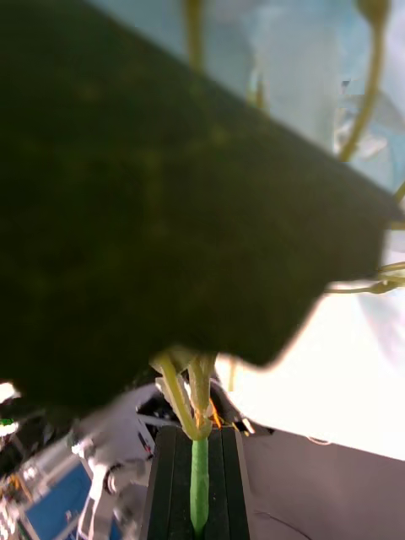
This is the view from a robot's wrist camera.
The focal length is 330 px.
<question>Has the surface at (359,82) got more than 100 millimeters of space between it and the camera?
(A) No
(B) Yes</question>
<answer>(B) Yes</answer>
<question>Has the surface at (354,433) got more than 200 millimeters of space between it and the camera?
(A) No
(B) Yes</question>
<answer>(B) Yes</answer>
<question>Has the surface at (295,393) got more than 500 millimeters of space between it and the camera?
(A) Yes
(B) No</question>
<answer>(B) No</answer>
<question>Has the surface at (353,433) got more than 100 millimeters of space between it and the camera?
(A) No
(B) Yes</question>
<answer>(B) Yes</answer>
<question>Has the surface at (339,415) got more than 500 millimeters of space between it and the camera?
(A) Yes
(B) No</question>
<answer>(B) No</answer>
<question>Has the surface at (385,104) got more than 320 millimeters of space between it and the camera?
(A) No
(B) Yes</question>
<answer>(A) No</answer>
